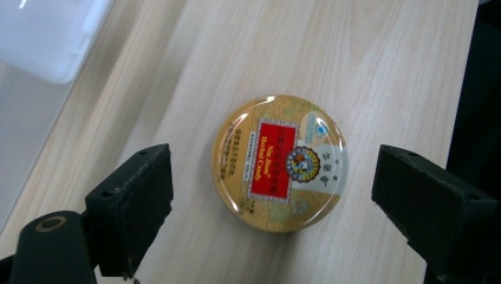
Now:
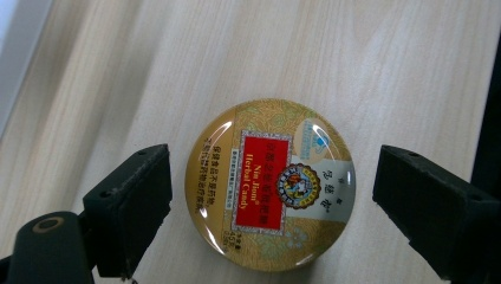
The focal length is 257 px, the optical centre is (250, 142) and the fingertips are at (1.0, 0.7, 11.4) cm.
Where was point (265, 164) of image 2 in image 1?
[276, 145]
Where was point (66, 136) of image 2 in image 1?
[110, 120]
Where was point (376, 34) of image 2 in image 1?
[368, 53]
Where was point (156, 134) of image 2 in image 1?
[185, 122]
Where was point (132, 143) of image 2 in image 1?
[165, 129]
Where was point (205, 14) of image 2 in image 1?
[230, 30]
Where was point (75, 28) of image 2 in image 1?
[124, 36]
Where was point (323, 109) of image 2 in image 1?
[323, 109]
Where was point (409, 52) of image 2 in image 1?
[394, 68]
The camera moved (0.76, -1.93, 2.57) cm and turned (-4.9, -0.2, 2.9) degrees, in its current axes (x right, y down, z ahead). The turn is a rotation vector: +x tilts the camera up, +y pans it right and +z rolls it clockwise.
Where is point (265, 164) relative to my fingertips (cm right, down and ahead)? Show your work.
Same point in image 1: (276, 145)
Lens distortion: small
Corrected for the turn = (276, 145) rotated by (4.9, 0.2, -2.9) degrees = (277, 122)
Disparity in y = 122 - 164 = -42 px
Pixels from centre = 122 - 142 = -20 px
Depth = (focal length · move down - pixels from centre · move ahead) / disparity = (257 · (-1.93) - (-20) · 2.57) / (-42) = (-496.01 - (-51.4)) / (-42) = -444.61 / (-42) = 10.6 cm
Right of the camera = (x - centre x) · depth / focal length = (265 - 250) · 10.6 / 257 = 0.6 cm
Down from the camera = (y - centre y) · depth / focal length = (164 - 142) · 10.6 / 257 = 0.9 cm
From the fingertips = (right, down, depth) - fingertips = (0.6, 0.9, 10.6) - (1.0, 0.7, 11.4) = (-0.4, 0.2, -0.8) cm
Would closing now pinch that exact spot? yes
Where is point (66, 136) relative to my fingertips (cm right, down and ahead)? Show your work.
Same point in image 1: (110, 120)
Lens distortion: small
Corrected for the turn = (110, 120) rotated by (4.9, 0.2, -2.9) degrees = (108, 105)
Disparity in x = 108 - 66 = 42 px
Pixels from centre = 108 - 250 = -142 px
Depth = (focal length · move right - pixels from centre · move ahead) / disparity = (257 · 0.76 - (-142) · 2.57) / 42 = (195.32 - (-364.94)) / 42 = 560.26 / 42 = 13.3 cm
Right of the camera = (x - centre x) · depth / focal length = (66 - 250) · 13.3 / 257 = -9.5 cm
Down from the camera = (y - centre y) · depth / focal length = (136 - 142) · 13.3 / 257 = -0.3 cm
From the fingertips = (right, down, depth) - fingertips = (-9.5, -0.3, 13.3) - (1.0, 0.7, 11.4) = (-10.5, -1.0, 1.9) cm
Would closing now pinch that exact spot? no
